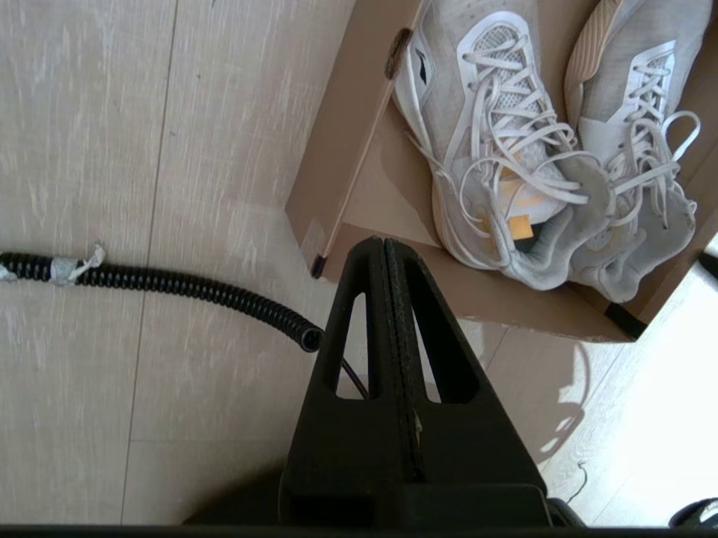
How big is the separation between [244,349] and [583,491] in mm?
654

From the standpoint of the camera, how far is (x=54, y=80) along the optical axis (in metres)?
0.36

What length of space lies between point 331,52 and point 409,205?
0.504 feet

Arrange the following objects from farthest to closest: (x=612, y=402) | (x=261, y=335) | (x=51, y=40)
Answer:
(x=612, y=402) > (x=261, y=335) > (x=51, y=40)

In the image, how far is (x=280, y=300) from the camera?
50.1 cm

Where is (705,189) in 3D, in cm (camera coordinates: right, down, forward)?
(30.8, -7.1, 44.5)

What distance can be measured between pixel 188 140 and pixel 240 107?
0.171 ft

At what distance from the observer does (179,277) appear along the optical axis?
44.4 cm

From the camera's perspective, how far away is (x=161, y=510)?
592 mm

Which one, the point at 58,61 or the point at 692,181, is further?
the point at 692,181

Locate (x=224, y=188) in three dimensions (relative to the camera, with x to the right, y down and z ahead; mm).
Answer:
(-122, -72, 433)

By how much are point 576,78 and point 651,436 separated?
64.6 cm

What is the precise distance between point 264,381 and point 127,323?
0.16 meters

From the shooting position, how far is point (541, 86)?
1.229 ft

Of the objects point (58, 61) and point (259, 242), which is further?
point (259, 242)

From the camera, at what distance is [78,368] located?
18.68 inches

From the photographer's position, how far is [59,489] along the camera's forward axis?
1.762 ft

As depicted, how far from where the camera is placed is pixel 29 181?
386 mm

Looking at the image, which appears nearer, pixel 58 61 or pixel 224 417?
pixel 58 61

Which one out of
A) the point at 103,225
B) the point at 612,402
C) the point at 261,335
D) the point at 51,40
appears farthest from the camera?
the point at 612,402

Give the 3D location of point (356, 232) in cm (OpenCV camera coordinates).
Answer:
(-0.4, -3.4, 45.0)

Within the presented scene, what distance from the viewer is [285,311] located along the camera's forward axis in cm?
41.8

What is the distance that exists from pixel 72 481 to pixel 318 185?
1.496 feet
